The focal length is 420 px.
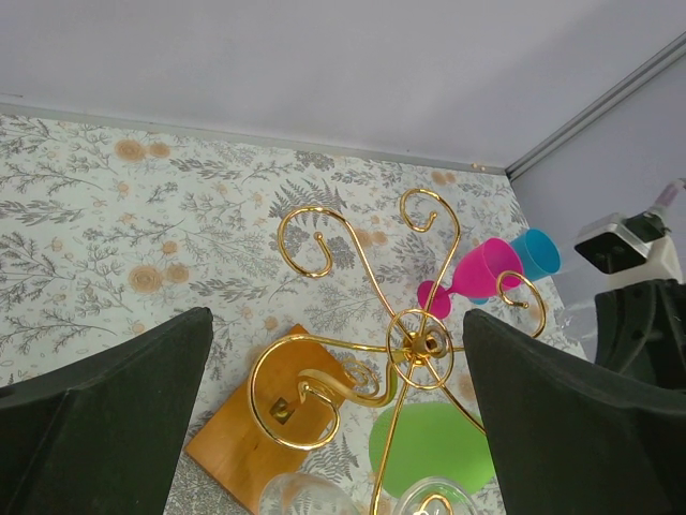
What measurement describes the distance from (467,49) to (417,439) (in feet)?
2.00

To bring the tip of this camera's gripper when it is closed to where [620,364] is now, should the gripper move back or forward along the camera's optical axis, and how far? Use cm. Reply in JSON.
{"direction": "forward", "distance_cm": 13.7}

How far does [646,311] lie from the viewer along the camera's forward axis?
0.29 m

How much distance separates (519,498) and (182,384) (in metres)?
0.10

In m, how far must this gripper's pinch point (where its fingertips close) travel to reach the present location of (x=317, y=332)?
0.48

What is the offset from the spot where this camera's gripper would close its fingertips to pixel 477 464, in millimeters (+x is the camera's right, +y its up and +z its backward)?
(114, -150, -198)

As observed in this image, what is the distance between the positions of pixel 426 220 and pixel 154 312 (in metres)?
0.54

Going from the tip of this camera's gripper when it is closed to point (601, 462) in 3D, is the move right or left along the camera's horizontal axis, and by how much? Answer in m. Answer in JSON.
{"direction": "right", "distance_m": 0.048}

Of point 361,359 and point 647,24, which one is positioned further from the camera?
point 647,24

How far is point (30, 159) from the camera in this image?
0.53 meters

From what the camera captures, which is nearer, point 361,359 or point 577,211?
point 361,359

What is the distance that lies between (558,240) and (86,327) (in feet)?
3.27

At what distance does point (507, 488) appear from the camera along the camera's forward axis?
0.367 feet

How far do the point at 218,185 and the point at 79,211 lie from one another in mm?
193

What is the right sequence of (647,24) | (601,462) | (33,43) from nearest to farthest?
(601,462), (33,43), (647,24)

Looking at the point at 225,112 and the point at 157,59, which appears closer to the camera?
the point at 157,59

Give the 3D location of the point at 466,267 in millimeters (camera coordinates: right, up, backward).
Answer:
(188, -8, -650)

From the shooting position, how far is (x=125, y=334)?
0.50 metres

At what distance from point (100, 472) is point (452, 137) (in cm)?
93.0

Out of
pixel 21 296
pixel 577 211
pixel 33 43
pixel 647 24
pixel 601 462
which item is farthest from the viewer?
pixel 577 211

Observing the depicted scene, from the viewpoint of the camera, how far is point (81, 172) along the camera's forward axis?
557 millimetres

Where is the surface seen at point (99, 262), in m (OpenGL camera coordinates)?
(-0.310, 0.001, -0.520)

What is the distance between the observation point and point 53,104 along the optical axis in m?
0.58

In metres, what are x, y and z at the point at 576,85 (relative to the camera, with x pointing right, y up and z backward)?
(0.472, 0.363, -0.846)

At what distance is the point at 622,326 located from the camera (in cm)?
30.8

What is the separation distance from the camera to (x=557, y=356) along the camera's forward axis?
99 millimetres

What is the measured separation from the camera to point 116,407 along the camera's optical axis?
88 millimetres
